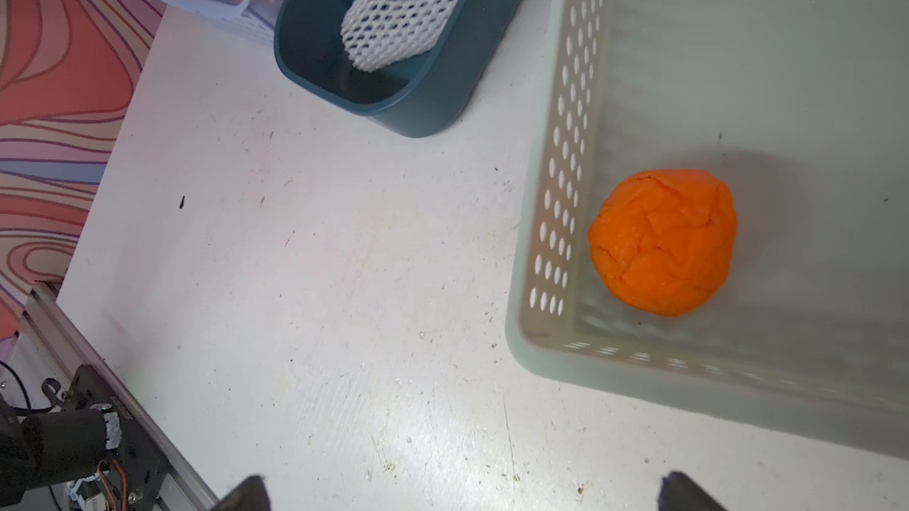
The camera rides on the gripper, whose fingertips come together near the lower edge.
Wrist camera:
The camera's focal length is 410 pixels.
[request] left/right distance from the fingertips to the mint basket at (x=561, y=156)
Give it in centimetres.
[reply] right: 4.6cm
[request] With 28cm more along my pointing direction, would I still be short of the mint basket at (x=561, y=156)? (yes/no)
[reply] no
